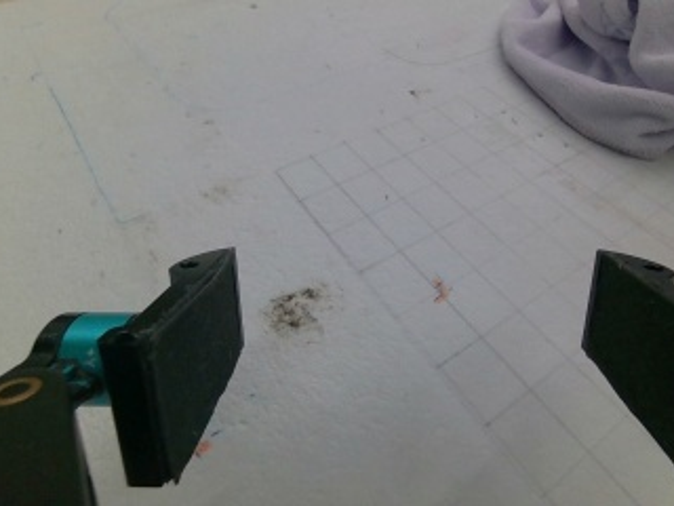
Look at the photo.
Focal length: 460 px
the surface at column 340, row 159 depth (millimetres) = 223
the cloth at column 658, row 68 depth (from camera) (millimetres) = 208
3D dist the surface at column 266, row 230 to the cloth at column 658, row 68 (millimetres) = 201
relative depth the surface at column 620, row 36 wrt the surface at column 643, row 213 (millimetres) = 38
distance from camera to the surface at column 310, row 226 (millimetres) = 195
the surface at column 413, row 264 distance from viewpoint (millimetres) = 180
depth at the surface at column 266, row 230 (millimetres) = 193
